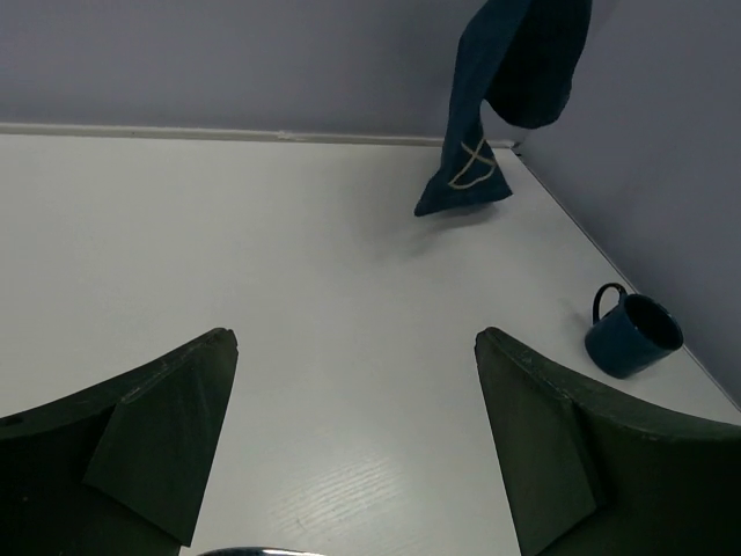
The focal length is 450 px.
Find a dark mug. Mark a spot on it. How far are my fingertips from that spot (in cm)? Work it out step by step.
Where the fingertips would meet: pixel (355, 334), depth ≈ 14.9 cm
Dark mug: pixel (637, 335), depth ≈ 56.1 cm
Forward = object depth - fingertip depth = 56.1 - 14.9 = 41.2 cm
Right of the fingertips ≈ 33.5 cm
Down from the fingertips ≈ 4.7 cm
Total distance = sqrt(forward^2 + right^2 + down^2) = sqrt(41.2^2 + 33.5^2 + 4.7^2) = 53.3 cm
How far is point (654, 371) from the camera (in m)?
0.66
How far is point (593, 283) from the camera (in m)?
0.75
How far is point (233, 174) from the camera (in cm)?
60.8
